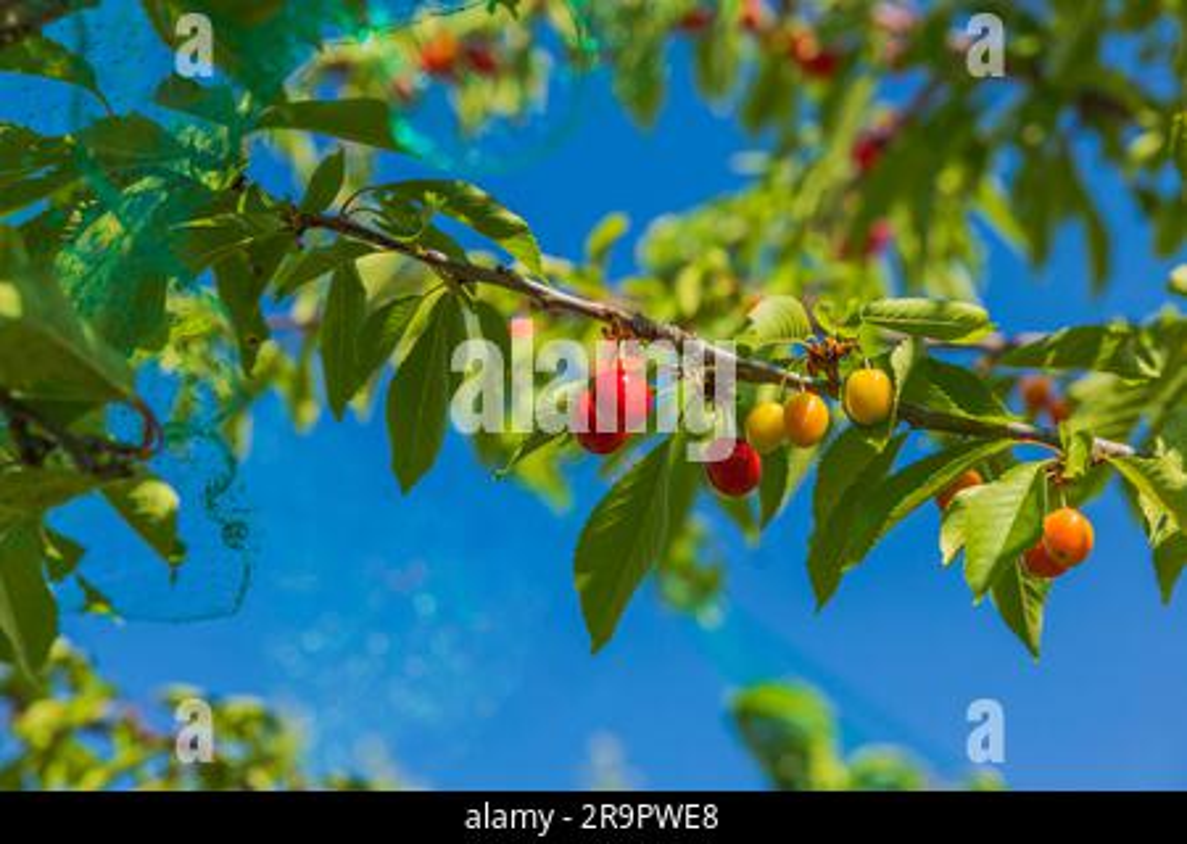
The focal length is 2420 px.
* **width of the red cherry @ (x=623, y=396):** 2.0 cm
* **the green leaf @ (x=626, y=539) real-world length:** 6.7 cm
* **distance the tree branch @ (x=687, y=336) to the red cherry @ (x=623, y=396):** 2.7 cm
